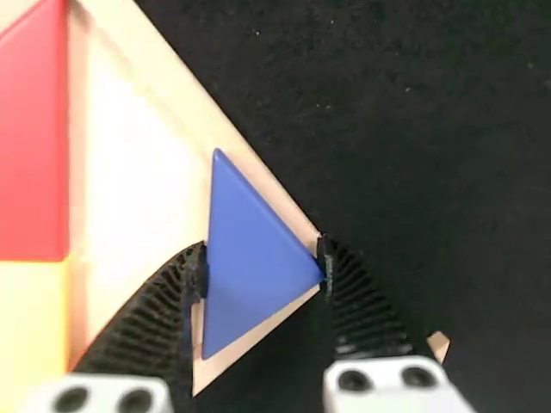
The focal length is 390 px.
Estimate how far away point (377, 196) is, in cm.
14.5
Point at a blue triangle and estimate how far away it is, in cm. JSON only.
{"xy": [263, 268], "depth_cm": 12.4}
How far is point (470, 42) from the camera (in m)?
0.14
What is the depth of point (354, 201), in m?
0.14
